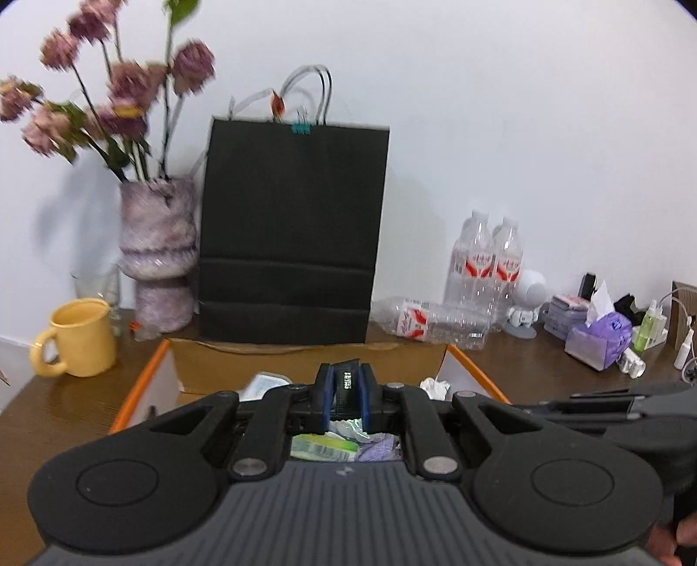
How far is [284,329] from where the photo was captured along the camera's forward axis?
469 millimetres

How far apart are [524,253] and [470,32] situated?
47.2 cm

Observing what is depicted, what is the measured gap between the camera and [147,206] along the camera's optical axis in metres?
0.384

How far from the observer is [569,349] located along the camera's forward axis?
0.513 meters

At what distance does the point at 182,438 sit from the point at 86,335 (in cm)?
37.7

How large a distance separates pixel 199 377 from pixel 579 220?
2.620 ft

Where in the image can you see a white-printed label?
[346, 382]

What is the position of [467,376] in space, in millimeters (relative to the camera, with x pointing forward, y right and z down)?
(332, 133, 93)

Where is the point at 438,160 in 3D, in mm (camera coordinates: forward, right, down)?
(532, 165, -234)

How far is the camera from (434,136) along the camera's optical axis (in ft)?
1.697

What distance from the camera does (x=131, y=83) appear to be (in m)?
0.250

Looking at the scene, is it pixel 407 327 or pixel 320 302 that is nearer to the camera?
pixel 320 302

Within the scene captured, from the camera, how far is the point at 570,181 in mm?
567

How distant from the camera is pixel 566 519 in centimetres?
3.6

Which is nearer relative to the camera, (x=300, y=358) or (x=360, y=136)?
(x=300, y=358)

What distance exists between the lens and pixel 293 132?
405 mm

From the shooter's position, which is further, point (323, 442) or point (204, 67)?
point (204, 67)

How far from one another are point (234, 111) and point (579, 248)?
0.773 meters
